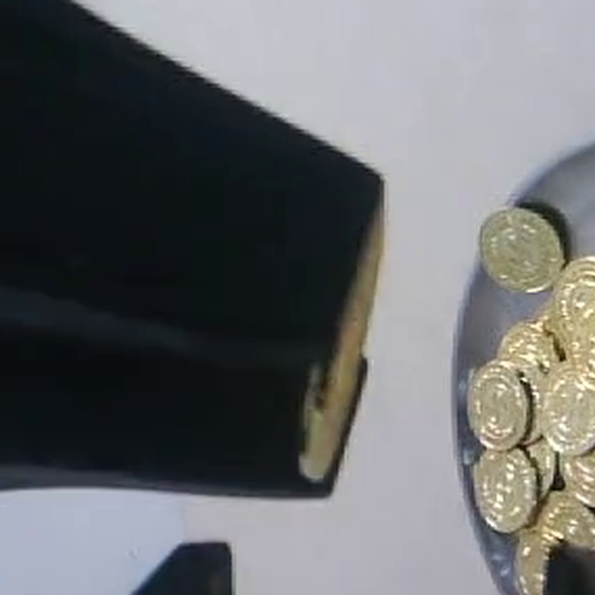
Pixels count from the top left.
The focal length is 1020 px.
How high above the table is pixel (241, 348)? Its height is 21.1 cm.
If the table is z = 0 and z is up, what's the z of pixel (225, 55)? Its height is 0.0 cm.
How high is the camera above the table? The camera is at 25.5 cm.
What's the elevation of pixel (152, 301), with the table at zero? Its height is 22.0 cm.
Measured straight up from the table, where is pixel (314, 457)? Its height is 20.1 cm.
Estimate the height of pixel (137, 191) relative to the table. Its height is 22.1 cm.
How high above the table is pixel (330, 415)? It's 20.0 cm up.
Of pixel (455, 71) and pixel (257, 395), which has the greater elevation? It's pixel (257, 395).
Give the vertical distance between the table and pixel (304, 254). Its height is 20.5 cm.
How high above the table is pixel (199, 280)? Its height is 21.5 cm.
